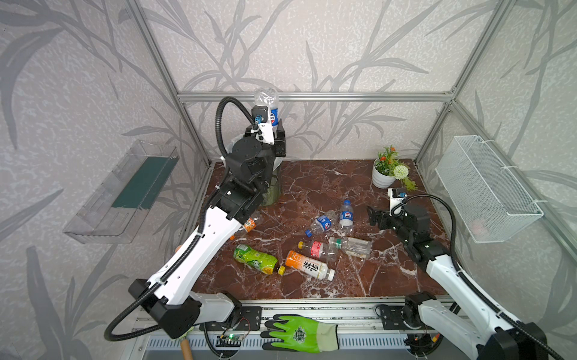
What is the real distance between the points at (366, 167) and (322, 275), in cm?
63.6
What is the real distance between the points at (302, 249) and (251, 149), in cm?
59.3
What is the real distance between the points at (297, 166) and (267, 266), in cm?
57.1
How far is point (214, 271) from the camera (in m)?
0.858
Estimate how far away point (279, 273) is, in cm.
81.5
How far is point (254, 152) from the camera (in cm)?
42.1
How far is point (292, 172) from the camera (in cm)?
118.7
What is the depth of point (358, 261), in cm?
87.8
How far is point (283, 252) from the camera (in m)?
0.903
